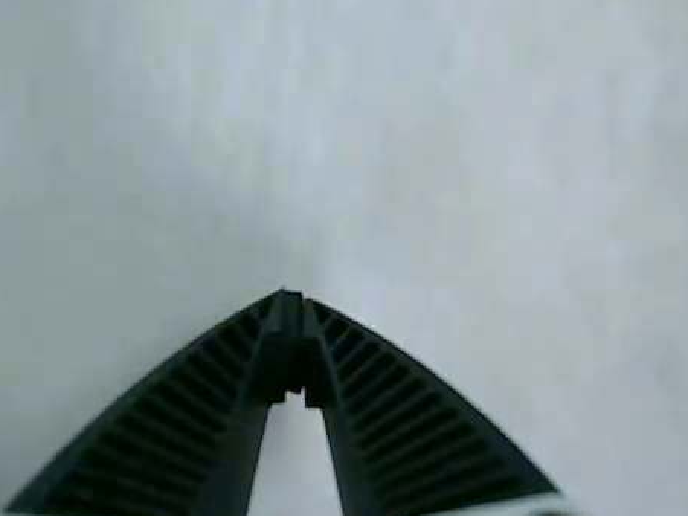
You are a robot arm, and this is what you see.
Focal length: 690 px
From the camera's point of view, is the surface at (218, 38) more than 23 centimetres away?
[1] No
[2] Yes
1

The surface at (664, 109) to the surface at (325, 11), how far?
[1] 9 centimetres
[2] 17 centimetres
1

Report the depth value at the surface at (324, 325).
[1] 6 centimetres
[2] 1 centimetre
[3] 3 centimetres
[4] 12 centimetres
4

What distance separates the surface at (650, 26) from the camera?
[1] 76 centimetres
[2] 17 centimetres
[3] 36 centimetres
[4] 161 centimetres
2

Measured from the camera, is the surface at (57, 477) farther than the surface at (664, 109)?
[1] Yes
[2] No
2

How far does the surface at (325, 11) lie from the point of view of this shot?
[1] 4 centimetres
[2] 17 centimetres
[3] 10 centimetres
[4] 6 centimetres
2

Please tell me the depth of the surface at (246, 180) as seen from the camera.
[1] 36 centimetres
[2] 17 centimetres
2

